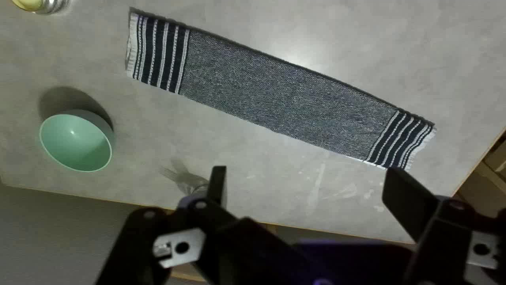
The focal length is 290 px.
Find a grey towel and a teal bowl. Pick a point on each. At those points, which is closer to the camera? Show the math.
Grey towel: pixel (187, 61), depth ≈ 58.5 cm
Teal bowl: pixel (76, 135), depth ≈ 68.5 cm
Comparison: 58.5 < 68.5
Closer: grey towel
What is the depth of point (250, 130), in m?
0.691
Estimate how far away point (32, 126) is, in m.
0.703
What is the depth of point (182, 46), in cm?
56.8
